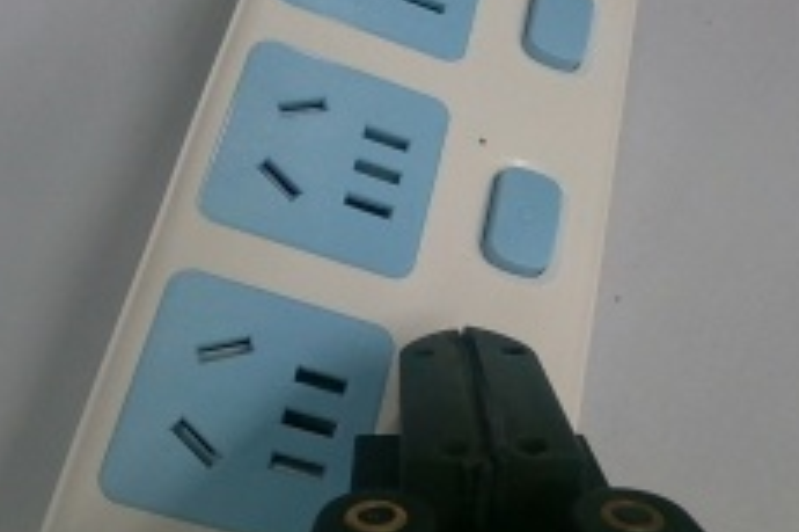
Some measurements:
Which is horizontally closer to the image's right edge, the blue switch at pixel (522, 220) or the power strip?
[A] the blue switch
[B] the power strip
[A] the blue switch
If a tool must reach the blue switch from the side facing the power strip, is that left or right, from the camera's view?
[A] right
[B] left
[B] left
